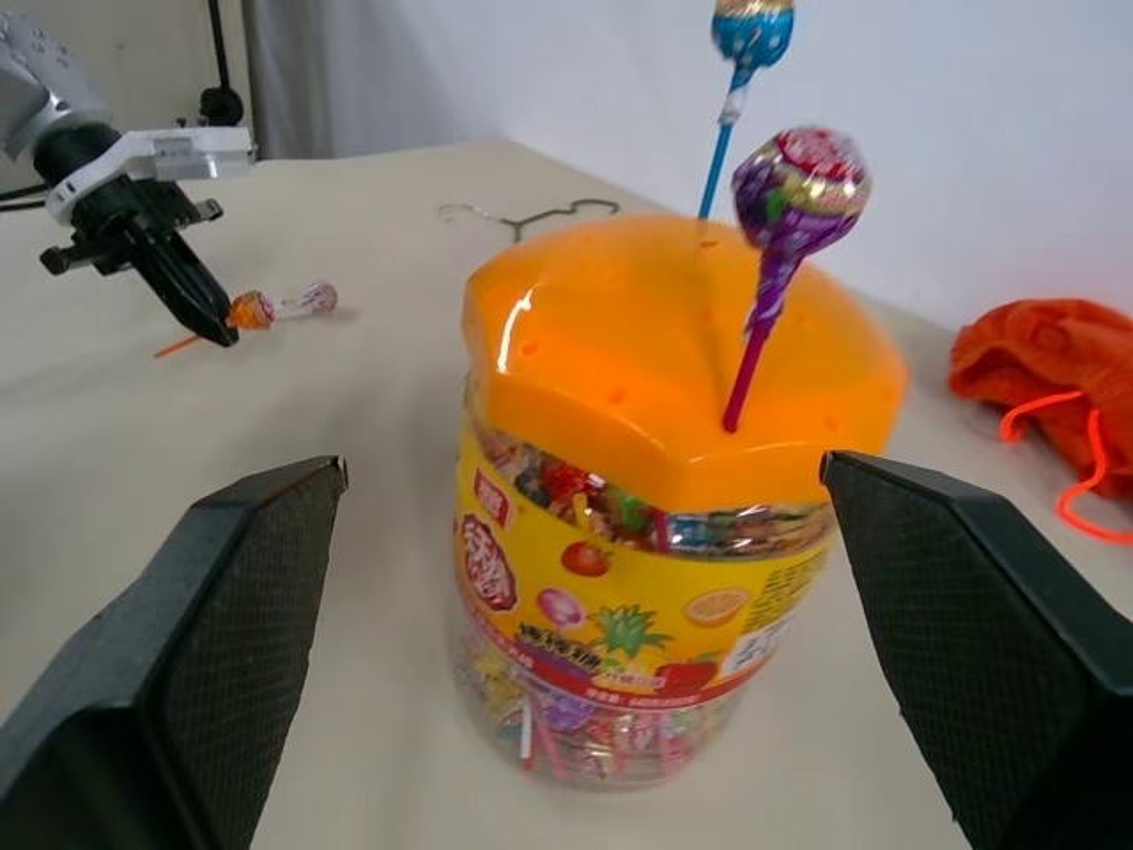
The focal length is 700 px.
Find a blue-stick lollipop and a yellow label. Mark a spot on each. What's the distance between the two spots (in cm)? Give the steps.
Blue-stick lollipop: at (753, 30), depth ~ 21.0 cm
Yellow label: at (615, 624), depth ~ 22.4 cm
Gap in the image plane ~ 18.8 cm
Depth gap = 22.4 - 21.0 = 1.4 cm
Total distance = sqrt(gap in the image plane**2 + depth gap**2) = sqrt(18.8**2 + 1.4**2) = 18.9 cm
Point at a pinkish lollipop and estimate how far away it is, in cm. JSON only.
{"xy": [804, 186], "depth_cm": 13.1}
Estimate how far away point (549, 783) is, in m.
0.292
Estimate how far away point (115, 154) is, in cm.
36.0
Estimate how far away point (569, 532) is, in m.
0.209
